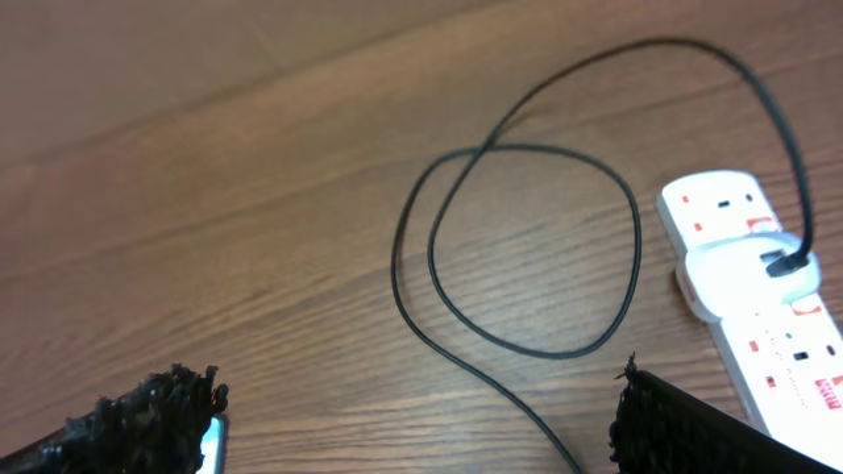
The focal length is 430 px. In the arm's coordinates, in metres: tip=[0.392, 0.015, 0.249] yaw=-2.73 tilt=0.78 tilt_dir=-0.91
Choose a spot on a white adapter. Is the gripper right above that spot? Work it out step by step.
White adapter: at (761, 310)
Going straight down, the gripper lands at: (495, 380)
Gap right in the image: about 0.165 m
Gap up in the image: about 0.043 m
Image right, in the arm's axes = (cos(yaw), sin(yaw)) = (cos(-2.73), sin(-2.73)) = (-0.916, -0.400)
Image up, in the arm's axes = (-sin(yaw), cos(yaw)) = (0.400, -0.916)
Move = gap right * image right + gap up * image up = 0.165 * (-0.916, -0.400) + 0.043 * (0.400, -0.916) = (-0.134, -0.105) m
New position = tip + move = (0.392, 0.015) + (-0.134, -0.105) = (0.258, -0.090) m
Distance to move = sqrt((-0.134)^2 + (-0.105)^2) = 0.170 m
Lined up (within 0.02 m)? 0.170 >= 0.02, so no
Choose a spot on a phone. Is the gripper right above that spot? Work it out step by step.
Phone: at (215, 445)
Going straight down, the gripper lands at: (495, 380)
Gap right in the image: about -0.244 m
Gap up in the image: about -0.056 m
Image right, in the arm's axes = (cos(yaw), sin(yaw)) = (cos(-2.73), sin(-2.73)) = (-0.916, -0.400)
Image up, in the arm's axes = (-sin(yaw), cos(yaw)) = (0.400, -0.916)
Move = gap right * image right + gap up * image up = -0.244 * (-0.916, -0.400) + (-0.056) * (0.400, -0.916) = (0.201, 0.149) m
New position = tip + move = (0.392, 0.015) + (0.201, 0.149) = (0.593, 0.164) m
Distance to move = sqrt(0.201^2 + 0.149^2) = 0.250 m
Lined up (within 0.02 m)? 0.250 >= 0.02, so no
